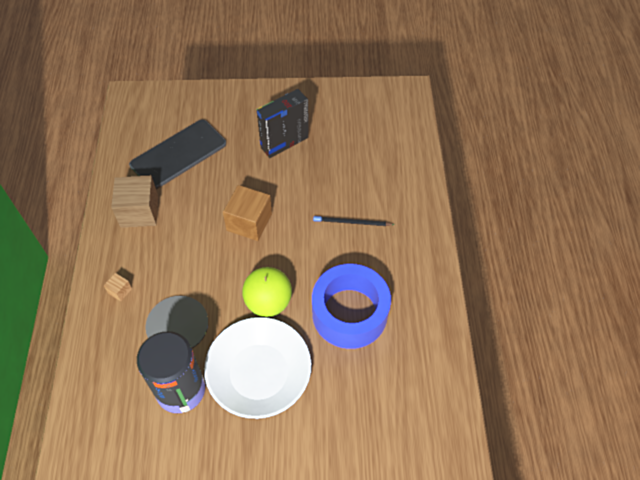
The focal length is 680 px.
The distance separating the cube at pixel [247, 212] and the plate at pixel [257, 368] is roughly 23.0 centimetres.
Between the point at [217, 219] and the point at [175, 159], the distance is 13.6 centimetres.
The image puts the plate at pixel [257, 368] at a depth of 92.2 centimetres.
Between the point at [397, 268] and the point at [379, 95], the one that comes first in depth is the point at [397, 268].
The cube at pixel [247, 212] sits 99.8 centimetres from the camera.
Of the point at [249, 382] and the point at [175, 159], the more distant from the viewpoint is the point at [175, 159].
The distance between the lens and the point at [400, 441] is 87.5 centimetres.
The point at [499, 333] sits 163.6 centimetres from the camera.
